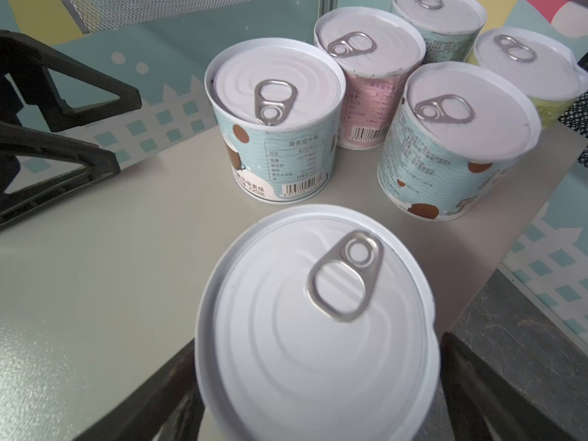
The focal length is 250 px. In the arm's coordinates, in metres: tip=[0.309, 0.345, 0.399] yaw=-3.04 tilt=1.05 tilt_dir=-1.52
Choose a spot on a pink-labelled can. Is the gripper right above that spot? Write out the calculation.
Pink-labelled can: pixel (376, 46)
Where the gripper would land: (322, 351)
Gap right in the picture ≈ 0.032 m
Gap up in the picture ≈ 0.163 m
Picture right, in the arm's axes = (cos(yaw), sin(yaw)) = (cos(-3.04), sin(-3.04)) = (-0.995, -0.101)
Picture up, in the arm's axes = (-sin(yaw), cos(yaw)) = (0.101, -0.995)
Move = gap right * picture right + gap up * picture up = 0.032 * (-0.995, -0.101) + 0.163 * (0.101, -0.995) = (-0.015, -0.165) m
New position = tip + move = (0.309, 0.345) + (-0.015, -0.165) = (0.294, 0.180) m
Length of the move = sqrt((-0.015)^2 + (-0.165)^2) = 0.166 m
Lined up (within 0.02 m)? 0.166 >= 0.02, so no
